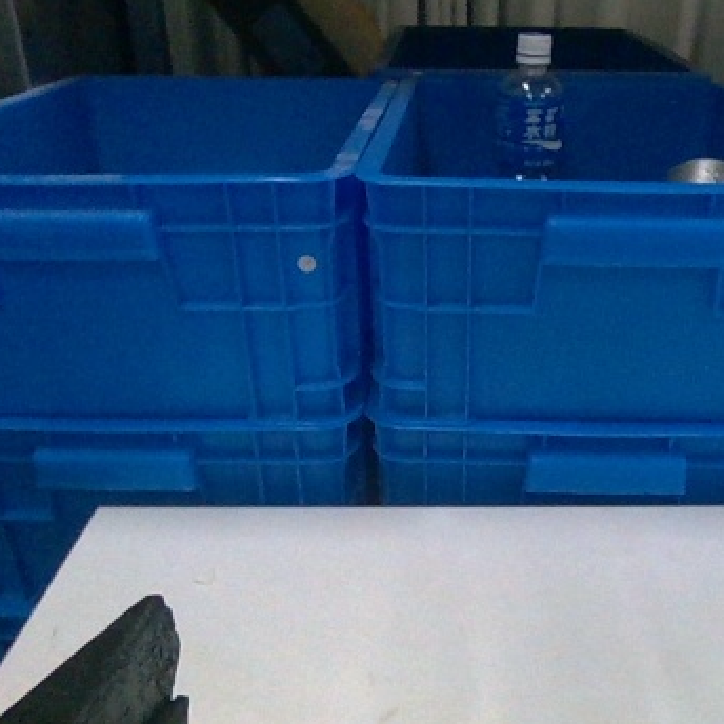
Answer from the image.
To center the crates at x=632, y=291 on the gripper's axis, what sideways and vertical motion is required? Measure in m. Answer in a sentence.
In the gripper frame, pointing the fingers straight at the crates at x=632, y=291 calls for a shift of 0.10m to the right and 0.11m down.
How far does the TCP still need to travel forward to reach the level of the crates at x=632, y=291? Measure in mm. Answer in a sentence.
For the fingertips to be even with the crates at x=632, y=291, the arm must advance 402mm.
